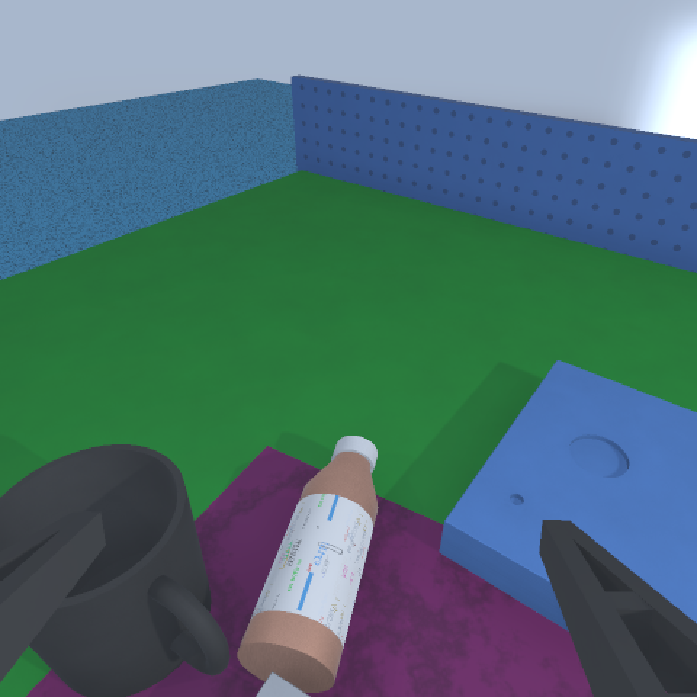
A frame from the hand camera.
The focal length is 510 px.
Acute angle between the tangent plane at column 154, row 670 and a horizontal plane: 88 degrees
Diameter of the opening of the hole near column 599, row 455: 4.0 cm
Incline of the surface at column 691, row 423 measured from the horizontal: 0 degrees
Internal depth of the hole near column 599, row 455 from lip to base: 0.4 cm
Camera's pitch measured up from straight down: 54 degrees
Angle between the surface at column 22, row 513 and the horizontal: 89 degrees
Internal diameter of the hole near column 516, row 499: 0.9 cm
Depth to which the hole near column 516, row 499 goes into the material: 0.4 cm
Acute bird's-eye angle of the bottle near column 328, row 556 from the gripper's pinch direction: 80 degrees
